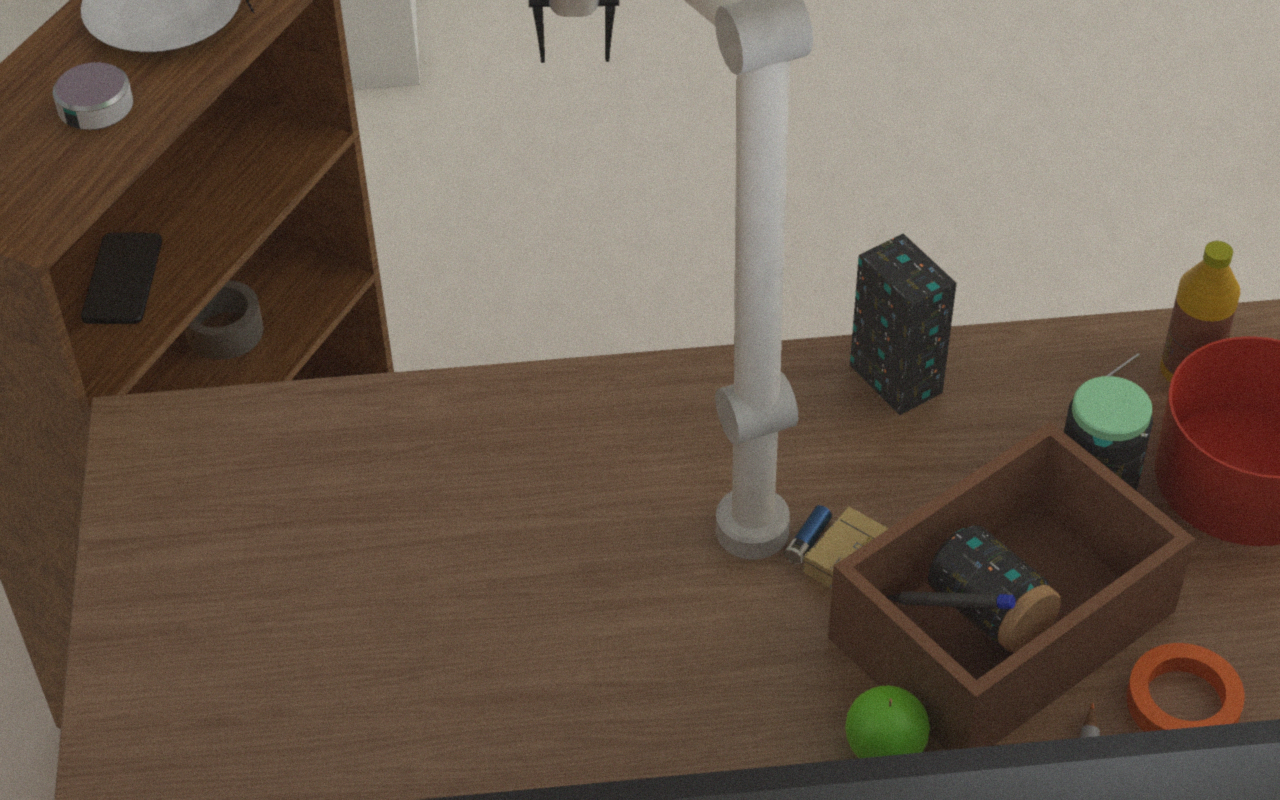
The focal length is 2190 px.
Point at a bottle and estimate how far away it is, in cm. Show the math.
Position in the image: (1201, 307)
Opposite edges: (1174, 306), (1233, 320)
Span in pixels = sqrt((1233 - 1174)^2 + (320 - 306)^2) = 61 px
Real span: about 6.5 cm
Depth = focal length * real span / span in pixels = 2190 * 6.5 / 61 = 233.4 cm
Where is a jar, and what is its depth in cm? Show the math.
Position in the image: (994, 574)
Opposite edges: (943, 544), (1043, 631)
Span in pixels = sqrt((1043 - 943)^2 + (631 - 544)^2) = 133 px
Real span: about 12.9 cm
Depth = focal length * real span / span in pixels = 2190 * 12.9 / 133 = 212.4 cm
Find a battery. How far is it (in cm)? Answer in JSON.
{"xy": [808, 534], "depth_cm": 231.1}
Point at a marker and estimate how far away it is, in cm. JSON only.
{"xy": [954, 599], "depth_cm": 213.8}
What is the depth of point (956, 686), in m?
2.07
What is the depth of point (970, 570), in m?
2.15
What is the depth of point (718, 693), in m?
2.20
